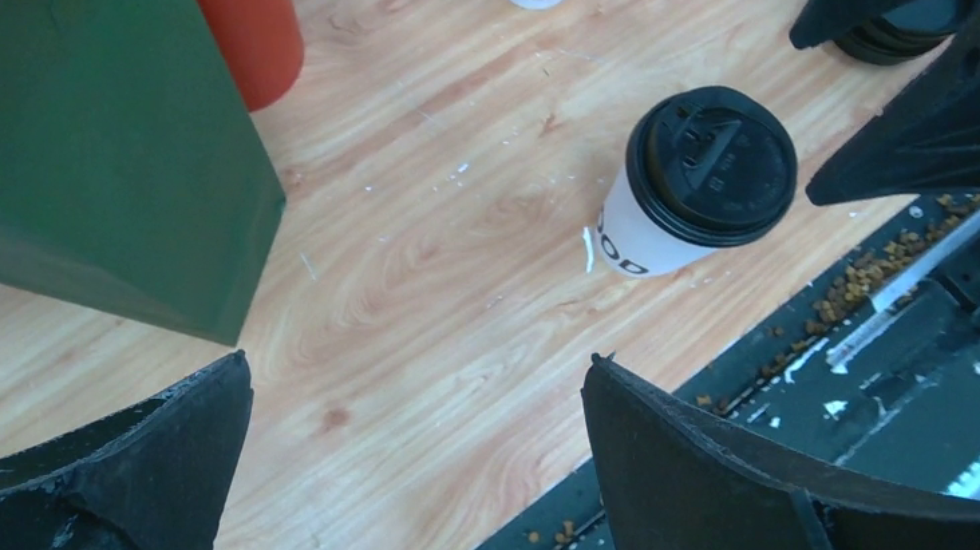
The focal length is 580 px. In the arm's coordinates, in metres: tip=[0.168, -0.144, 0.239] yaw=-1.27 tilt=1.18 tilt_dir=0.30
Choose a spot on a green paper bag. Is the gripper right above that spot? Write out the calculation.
Green paper bag: pixel (59, 169)
Spot straight below the gripper: (414, 429)
Gap right in the image ≈ -0.110 m
Gap up in the image ≈ 0.060 m
Image right, in the arm's axes = (cos(yaw), sin(yaw)) = (cos(-1.27), sin(-1.27)) = (0.296, -0.955)
Image up, in the arm's axes = (-sin(yaw), cos(yaw)) = (0.955, 0.296)
Move = gap right * image right + gap up * image up = -0.110 * (0.296, -0.955) + 0.060 * (0.955, 0.296) = (0.025, 0.123) m
Goal = tip + move = (0.168, -0.144) + (0.025, 0.123) = (0.193, -0.021) m
Distance to move = sqrt(0.025^2 + 0.123^2) = 0.126 m
Lined up (within 0.02 m)? 0.126 >= 0.02, so no
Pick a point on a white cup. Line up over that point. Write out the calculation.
White cup: pixel (647, 252)
Spot straight below the gripper: (414, 429)
Gap right in the image ≈ 0.140 m
Gap up in the image ≈ 0.103 m
Image right, in the arm's axes = (cos(yaw), sin(yaw)) = (cos(-1.27), sin(-1.27)) = (0.296, -0.955)
Image up, in the arm's axes = (-sin(yaw), cos(yaw)) = (0.955, 0.296)
Move = gap right * image right + gap up * image up = 0.140 * (0.296, -0.955) + 0.103 * (0.955, 0.296) = (0.140, -0.103) m
Goal = tip + move = (0.168, -0.144) + (0.140, -0.103) = (0.308, -0.247) m
Distance to move = sqrt(0.140^2 + (-0.103)^2) = 0.174 m
Lined up to begin with (within 0.02 m)? 0.174 >= 0.02, so no
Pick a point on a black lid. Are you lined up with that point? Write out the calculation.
Black lid: pixel (714, 165)
Spot straight below the gripper: (414, 429)
Gap right in the image ≈ 0.152 m
Gap up in the image ≈ 0.127 m
Image right, in the arm's axes = (cos(yaw), sin(yaw)) = (cos(-1.27), sin(-1.27)) = (0.296, -0.955)
Image up, in the arm's axes = (-sin(yaw), cos(yaw)) = (0.955, 0.296)
Move = gap right * image right + gap up * image up = 0.152 * (0.296, -0.955) + 0.127 * (0.955, 0.296) = (0.166, -0.108) m
Goal = tip + move = (0.168, -0.144) + (0.166, -0.108) = (0.334, -0.252) m
Distance to move = sqrt(0.166^2 + (-0.108)^2) = 0.198 m
Lined up (within 0.02 m)? 0.198 >= 0.02, so no
